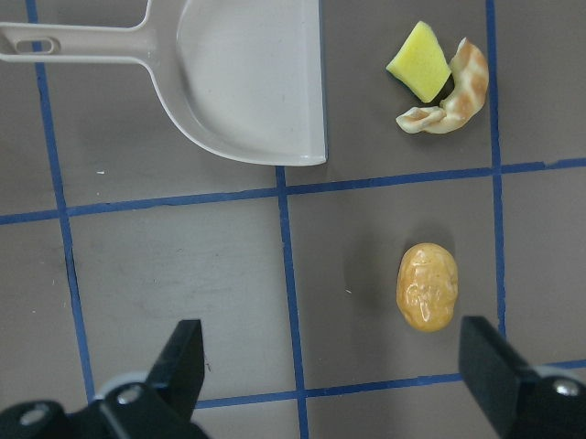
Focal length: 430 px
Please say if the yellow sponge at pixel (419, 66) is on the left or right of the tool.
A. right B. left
A. right
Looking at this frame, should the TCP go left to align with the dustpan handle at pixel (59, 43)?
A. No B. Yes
B. Yes
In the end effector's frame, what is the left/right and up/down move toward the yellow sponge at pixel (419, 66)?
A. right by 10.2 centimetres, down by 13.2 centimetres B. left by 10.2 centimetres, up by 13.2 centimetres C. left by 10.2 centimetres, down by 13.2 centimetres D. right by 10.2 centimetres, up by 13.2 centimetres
D. right by 10.2 centimetres, up by 13.2 centimetres
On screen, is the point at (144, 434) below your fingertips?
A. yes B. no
A. yes
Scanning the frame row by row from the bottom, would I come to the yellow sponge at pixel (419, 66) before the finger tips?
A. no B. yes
A. no
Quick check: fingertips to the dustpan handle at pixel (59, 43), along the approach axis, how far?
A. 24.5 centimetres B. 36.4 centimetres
A. 24.5 centimetres
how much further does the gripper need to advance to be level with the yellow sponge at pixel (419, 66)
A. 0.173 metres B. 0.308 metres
B. 0.308 metres
